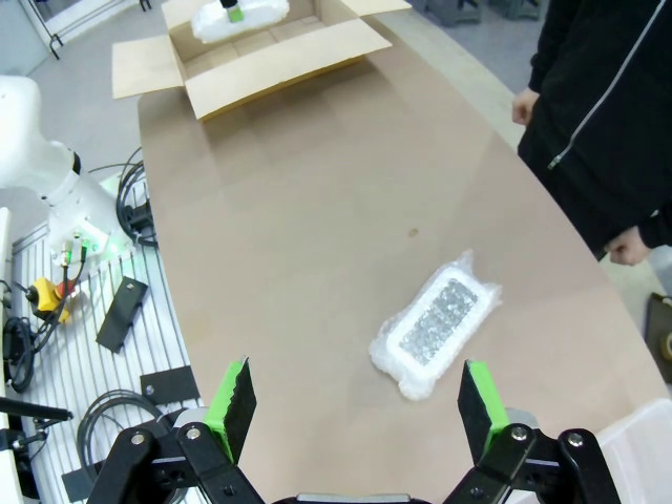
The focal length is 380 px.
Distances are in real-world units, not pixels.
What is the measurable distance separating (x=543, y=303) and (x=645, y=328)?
1318mm

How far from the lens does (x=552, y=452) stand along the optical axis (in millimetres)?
85

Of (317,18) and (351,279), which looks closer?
(351,279)

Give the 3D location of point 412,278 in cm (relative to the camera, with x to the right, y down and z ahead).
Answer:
(10.2, 2.5, 50.3)

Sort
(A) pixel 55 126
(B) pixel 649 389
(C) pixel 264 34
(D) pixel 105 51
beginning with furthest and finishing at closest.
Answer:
(D) pixel 105 51, (A) pixel 55 126, (C) pixel 264 34, (B) pixel 649 389

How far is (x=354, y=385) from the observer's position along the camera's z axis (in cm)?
44.9

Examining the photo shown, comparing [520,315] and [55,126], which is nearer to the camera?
[520,315]

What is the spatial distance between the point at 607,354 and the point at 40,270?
3.767 feet

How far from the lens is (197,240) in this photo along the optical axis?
21.87 inches

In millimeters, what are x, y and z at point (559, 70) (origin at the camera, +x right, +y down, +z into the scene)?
(385, -327, 518)

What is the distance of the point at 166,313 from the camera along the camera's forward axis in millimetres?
667

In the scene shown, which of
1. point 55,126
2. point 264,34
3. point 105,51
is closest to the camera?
point 264,34

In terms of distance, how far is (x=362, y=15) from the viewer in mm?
617

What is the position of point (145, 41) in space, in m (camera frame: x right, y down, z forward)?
(-0.404, -0.463, 0.639)

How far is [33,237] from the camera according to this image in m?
0.770

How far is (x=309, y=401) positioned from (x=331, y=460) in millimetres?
78

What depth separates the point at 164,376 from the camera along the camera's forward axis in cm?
60.2

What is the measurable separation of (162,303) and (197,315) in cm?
22.3

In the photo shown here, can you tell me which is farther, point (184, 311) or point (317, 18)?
point (317, 18)

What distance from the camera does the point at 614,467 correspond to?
0.357m

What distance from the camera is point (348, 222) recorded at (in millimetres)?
547

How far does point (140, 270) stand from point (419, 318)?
0.576 m

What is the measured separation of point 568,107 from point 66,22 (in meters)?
4.354
